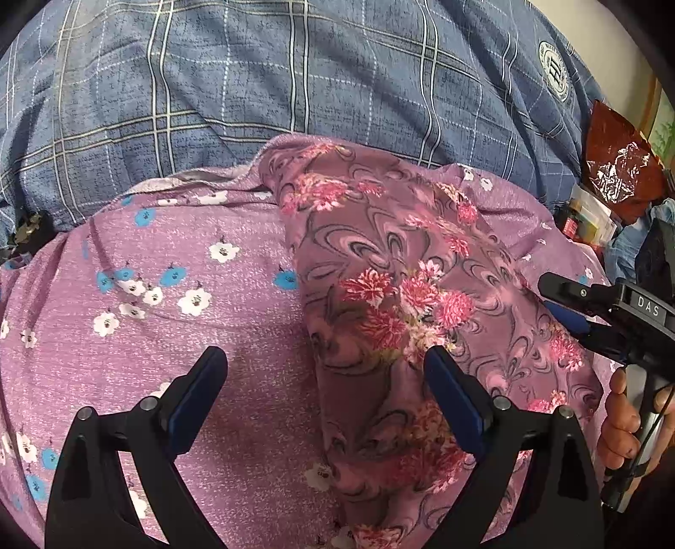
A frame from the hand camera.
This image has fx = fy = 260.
[request] Please tell me whether the spot at [533, 177] or the spot at [128, 290] is farther from the camera. Answer in JSON.
[reply] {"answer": "spot at [533, 177]"}
[request] distance from camera to the spot at [375, 264] in centimeters? Answer in JSON.
[reply] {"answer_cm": 13.5}
[request] Which lies at the greater depth: the spot at [366, 118] or the spot at [321, 423]? Answer in JSON.
[reply] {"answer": "spot at [366, 118]"}
[request] Along the viewing direction, how far away is the spot at [519, 270] in centimeters? Answer in JSON.
[reply] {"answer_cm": 17.8}
[request] The spot at [290, 319] — depth in centimeters? Answer in JSON.
[reply] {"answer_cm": 16.2}
[request] Estimate the true distance between the spot at [519, 270] and the spot at [321, 423]. In centimeters, please. Answer in JSON.
[reply] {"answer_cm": 19.7}
